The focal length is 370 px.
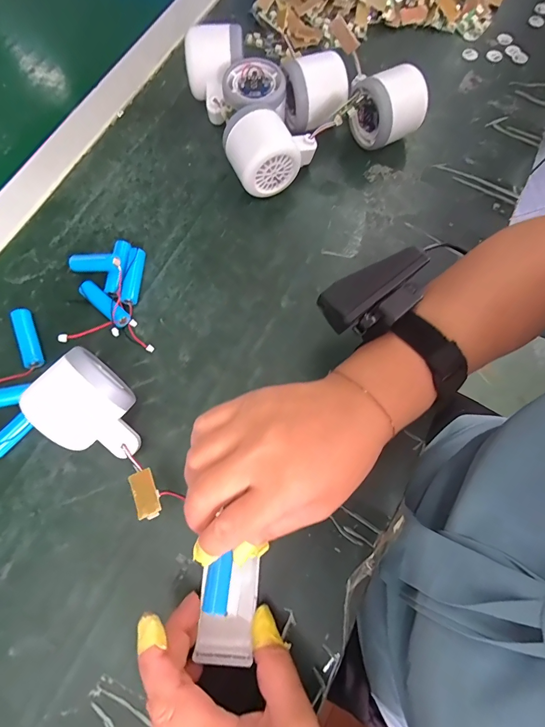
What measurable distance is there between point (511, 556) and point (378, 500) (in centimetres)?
8.6

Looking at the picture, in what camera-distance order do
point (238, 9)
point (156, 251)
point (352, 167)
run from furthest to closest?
point (238, 9), point (352, 167), point (156, 251)

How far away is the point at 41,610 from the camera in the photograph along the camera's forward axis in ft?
0.84

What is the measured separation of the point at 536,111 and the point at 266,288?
1.189 ft

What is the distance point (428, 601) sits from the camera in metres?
0.25

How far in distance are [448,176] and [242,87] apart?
0.715 ft

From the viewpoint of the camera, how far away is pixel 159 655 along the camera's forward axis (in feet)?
0.67

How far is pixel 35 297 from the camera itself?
0.32 metres

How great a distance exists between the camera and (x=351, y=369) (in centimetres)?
23.3

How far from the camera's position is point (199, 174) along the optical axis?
0.37 metres

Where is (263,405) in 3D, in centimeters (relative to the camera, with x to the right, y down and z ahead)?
(-0.5, 2.4, 20.9)

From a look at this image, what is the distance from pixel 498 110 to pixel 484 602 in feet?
1.52

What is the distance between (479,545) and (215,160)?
1.314 ft

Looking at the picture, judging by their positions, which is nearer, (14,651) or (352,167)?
(14,651)

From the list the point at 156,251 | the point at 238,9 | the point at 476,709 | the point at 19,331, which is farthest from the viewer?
the point at 238,9

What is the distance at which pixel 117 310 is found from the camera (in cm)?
30.8

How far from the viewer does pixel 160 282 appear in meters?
0.33

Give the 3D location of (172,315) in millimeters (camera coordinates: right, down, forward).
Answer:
(-88, -43, 323)

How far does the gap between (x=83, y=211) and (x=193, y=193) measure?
0.11 meters

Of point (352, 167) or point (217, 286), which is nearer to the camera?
point (217, 286)

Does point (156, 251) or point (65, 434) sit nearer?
point (65, 434)

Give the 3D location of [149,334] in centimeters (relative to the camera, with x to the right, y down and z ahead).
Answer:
(-10.7, -2.5, 31.7)

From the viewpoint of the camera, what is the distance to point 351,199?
14.20 inches
